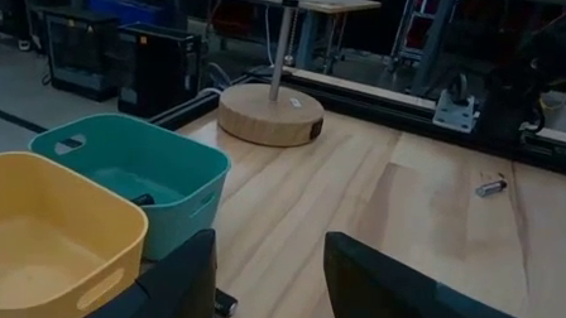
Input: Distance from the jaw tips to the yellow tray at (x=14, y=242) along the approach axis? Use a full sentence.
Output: The gripper's remaining advance to be level with the yellow tray at (x=14, y=242) is 7.0 in.
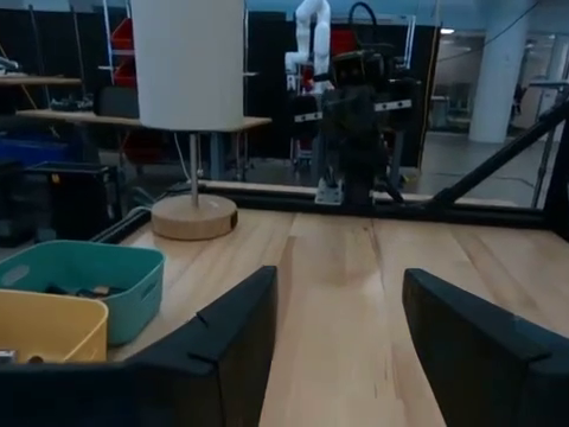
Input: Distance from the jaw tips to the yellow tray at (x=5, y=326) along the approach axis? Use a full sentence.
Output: The gripper's remaining advance to be level with the yellow tray at (x=5, y=326) is 7.3 in.
